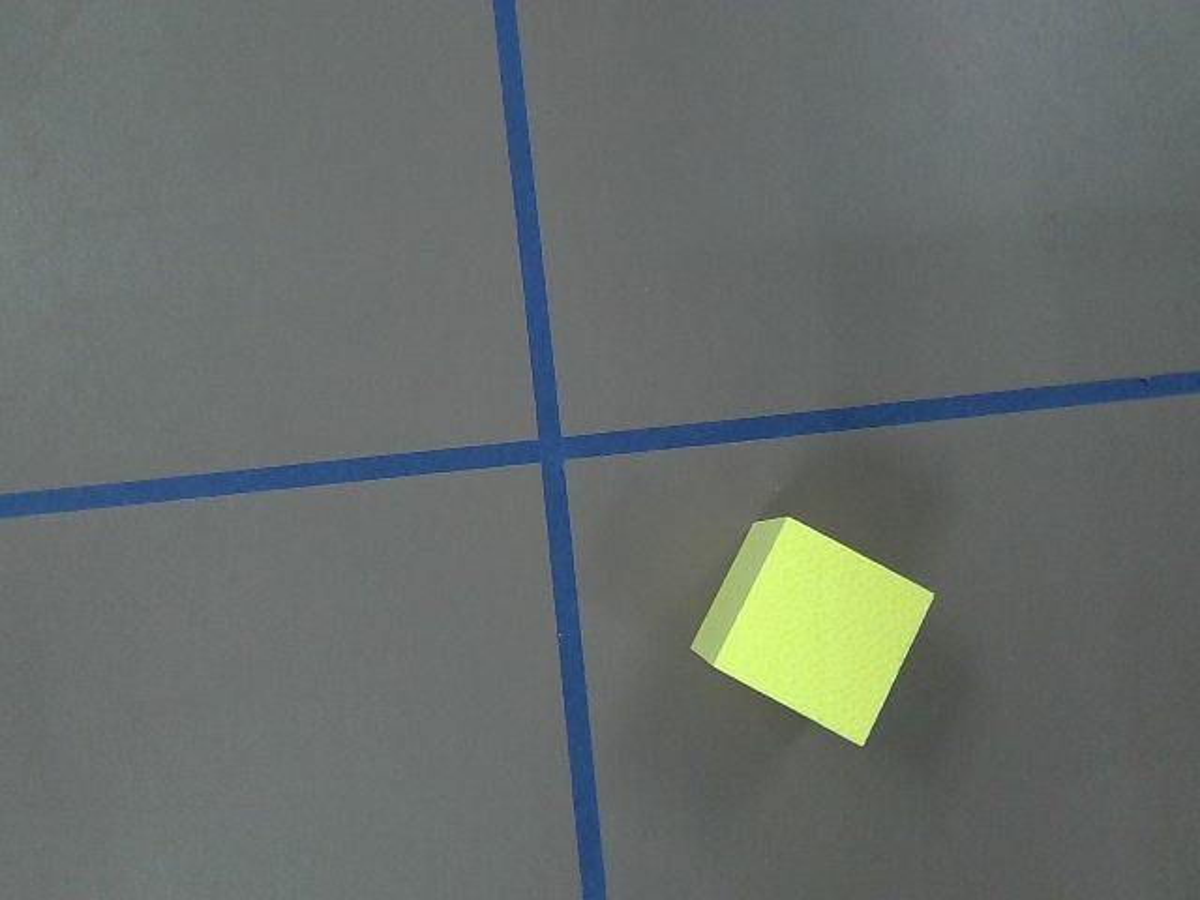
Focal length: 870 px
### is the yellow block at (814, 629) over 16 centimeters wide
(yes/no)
no

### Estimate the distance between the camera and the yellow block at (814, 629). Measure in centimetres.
31.1

